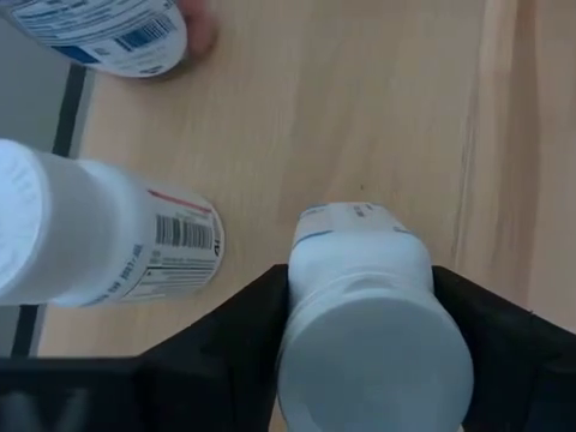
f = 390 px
Compare the depth of pixel x=313, y=150 and pixel x=267, y=293. Which is farther?
A) pixel x=267, y=293 B) pixel x=313, y=150
Answer: B)
Depth of pixel x=575, y=63 from the viewer?
A) 6 inches B) 20 inches C) 4 inches D) 11 inches
Answer: D)
Find the distance between pixel x=331, y=411 and the camera.
A) 1 inch B) 3 inches
Answer: B)
Measure how much further back pixel x=214, y=73 is relative to pixel x=307, y=387.
A) 5 inches B) 11 inches
Answer: A)
